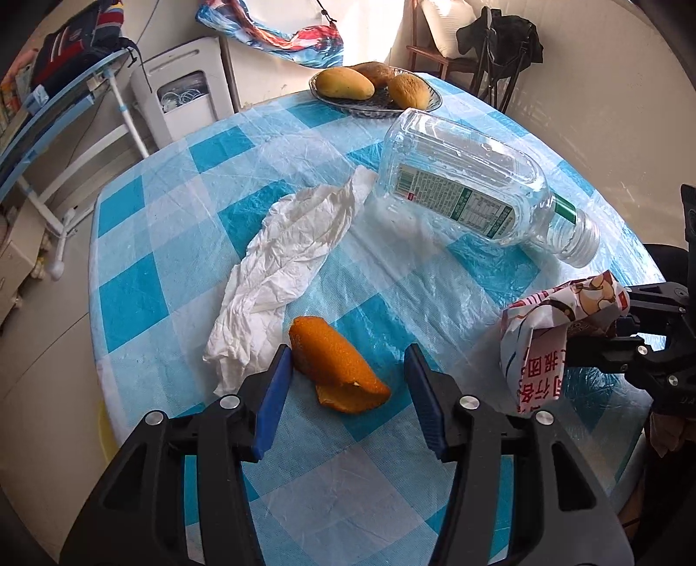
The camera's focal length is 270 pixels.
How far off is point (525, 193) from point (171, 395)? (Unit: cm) ~21.8 centimeters
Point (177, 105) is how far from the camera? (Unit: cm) ~72.7 centimeters
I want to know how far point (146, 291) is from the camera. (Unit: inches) ~5.5 inches
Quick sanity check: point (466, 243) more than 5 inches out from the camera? yep
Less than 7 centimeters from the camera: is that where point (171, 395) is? nope
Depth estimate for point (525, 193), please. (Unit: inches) ~4.6 inches
